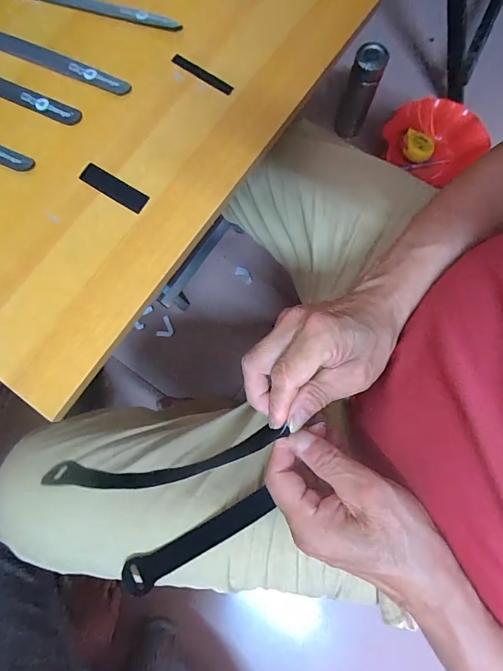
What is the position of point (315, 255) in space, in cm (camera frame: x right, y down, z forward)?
(7.5, -9.6, 43.9)

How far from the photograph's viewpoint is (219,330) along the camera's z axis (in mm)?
825

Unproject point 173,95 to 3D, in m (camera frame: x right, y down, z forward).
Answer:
(-0.076, -0.233, 0.345)

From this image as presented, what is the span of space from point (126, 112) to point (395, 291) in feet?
0.981

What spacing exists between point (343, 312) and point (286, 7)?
46.7 cm

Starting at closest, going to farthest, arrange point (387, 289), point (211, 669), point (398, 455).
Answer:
point (398, 455) → point (387, 289) → point (211, 669)

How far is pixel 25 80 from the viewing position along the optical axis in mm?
341

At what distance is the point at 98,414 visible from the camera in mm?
382

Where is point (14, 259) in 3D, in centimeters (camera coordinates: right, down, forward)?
(-20.6, -6.7, 30.8)

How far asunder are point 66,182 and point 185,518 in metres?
0.311

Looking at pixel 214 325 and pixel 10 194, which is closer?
pixel 10 194

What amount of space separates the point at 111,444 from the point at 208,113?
1.064 ft

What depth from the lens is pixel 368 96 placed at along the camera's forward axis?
79.9 cm

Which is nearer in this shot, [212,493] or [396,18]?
[212,493]

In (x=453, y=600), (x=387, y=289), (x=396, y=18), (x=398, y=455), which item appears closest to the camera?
(x=453, y=600)

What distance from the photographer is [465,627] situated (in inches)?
8.76

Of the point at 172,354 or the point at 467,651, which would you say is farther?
the point at 172,354

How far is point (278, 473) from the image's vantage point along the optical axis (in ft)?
0.829

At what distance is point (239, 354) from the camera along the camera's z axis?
2.742 ft

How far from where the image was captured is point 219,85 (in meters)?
0.340

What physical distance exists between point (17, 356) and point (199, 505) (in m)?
0.196

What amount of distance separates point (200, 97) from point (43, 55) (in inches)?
6.39

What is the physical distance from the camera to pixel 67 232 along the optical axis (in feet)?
1.025
